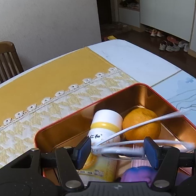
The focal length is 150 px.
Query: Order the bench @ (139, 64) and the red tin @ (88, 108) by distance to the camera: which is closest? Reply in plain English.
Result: The red tin is closest.
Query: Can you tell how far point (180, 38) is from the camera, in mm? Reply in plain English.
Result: Around 1827 mm.
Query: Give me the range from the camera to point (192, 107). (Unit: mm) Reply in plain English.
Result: I'd estimate 253 mm.
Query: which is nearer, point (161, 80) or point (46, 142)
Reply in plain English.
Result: Going with point (46, 142).
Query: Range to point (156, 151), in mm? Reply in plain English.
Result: Depth: 97 mm.
